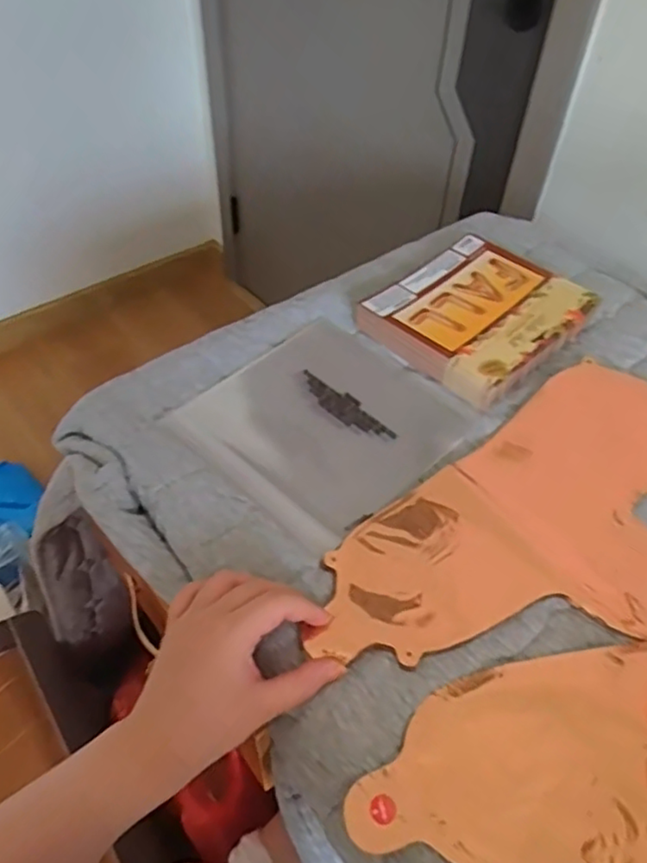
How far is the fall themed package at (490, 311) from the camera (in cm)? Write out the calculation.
Opposite edges: (355, 314), (596, 297)
Actual size: about 25.3 cm
Size in pixels = sqrt((596 - 355)^2 + (314 - 297)^2) = 242 px
Focal length: about 630 px
Distance from the camera = focal length * actual size / size in pixels = 630 * 25.3 / 242 = 65.9 cm
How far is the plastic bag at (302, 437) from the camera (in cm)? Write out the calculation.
Opposite edges: (170, 417), (471, 425)
Actual size: about 27.2 cm
Size in pixels = sqrt((471 - 170)^2 + (425 - 417)^2) = 301 px
Distance from the camera = focal length * actual size / size in pixels = 630 * 27.2 / 301 = 56.9 cm
